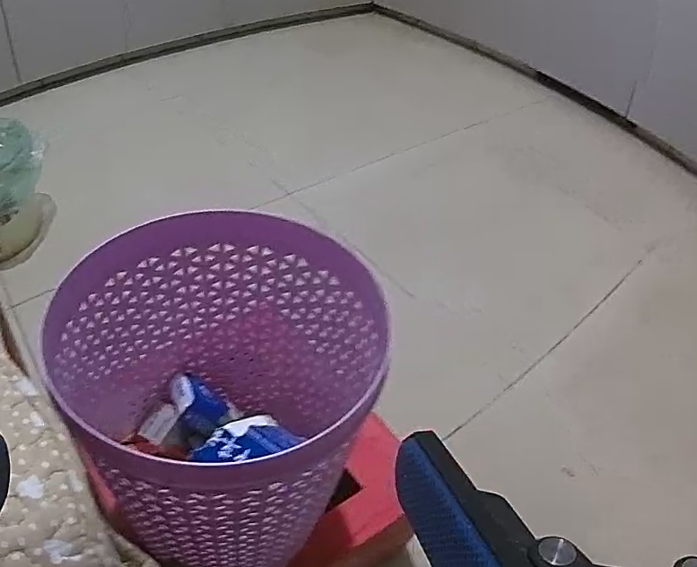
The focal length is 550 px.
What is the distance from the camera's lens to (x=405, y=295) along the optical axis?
965 millimetres

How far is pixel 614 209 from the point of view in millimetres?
1266

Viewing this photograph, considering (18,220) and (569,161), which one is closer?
(18,220)

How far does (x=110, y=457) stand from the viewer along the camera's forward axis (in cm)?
24.6

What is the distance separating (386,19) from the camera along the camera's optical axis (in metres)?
2.190

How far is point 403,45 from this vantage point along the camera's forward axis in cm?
194.0

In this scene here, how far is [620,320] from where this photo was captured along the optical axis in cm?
98.3

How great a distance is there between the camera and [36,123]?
132.3 centimetres

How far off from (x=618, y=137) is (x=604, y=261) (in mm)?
704

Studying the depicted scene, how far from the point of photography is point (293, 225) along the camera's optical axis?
39.0 centimetres

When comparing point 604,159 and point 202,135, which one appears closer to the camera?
point 202,135

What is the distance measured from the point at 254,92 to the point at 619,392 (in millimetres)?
1220

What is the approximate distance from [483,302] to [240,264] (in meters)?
0.652

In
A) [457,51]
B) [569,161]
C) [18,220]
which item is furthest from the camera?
[457,51]

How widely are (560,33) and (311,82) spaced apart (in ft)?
2.895

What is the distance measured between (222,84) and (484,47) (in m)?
1.018

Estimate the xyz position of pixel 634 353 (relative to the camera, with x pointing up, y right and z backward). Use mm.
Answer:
(-123, 543, -924)

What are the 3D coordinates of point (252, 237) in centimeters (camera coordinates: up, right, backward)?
(3.4, -7.1, -40.4)

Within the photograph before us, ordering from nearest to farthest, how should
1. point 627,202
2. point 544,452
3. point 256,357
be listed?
point 256,357, point 544,452, point 627,202

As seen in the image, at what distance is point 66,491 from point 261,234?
9.46 inches

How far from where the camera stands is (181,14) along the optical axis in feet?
5.449

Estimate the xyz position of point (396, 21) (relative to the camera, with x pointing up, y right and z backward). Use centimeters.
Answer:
(109.7, 25.5, -217.2)
